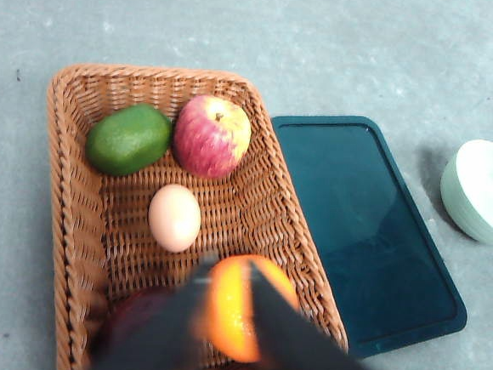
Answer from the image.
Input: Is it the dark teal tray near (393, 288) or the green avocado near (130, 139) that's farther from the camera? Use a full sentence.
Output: Of the pair the dark teal tray near (393, 288) and the green avocado near (130, 139), the one farther out is the dark teal tray.
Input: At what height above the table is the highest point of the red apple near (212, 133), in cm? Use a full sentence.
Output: Measured up from the table, the highest point of the red apple near (212, 133) is at 8.2 cm.
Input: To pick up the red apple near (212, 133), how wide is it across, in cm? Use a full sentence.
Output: The true width of the red apple near (212, 133) is 6.8 cm.
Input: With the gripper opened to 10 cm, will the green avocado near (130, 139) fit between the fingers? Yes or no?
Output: yes
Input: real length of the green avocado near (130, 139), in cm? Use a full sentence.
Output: The true length of the green avocado near (130, 139), not its pixel size, is 7.8 cm.
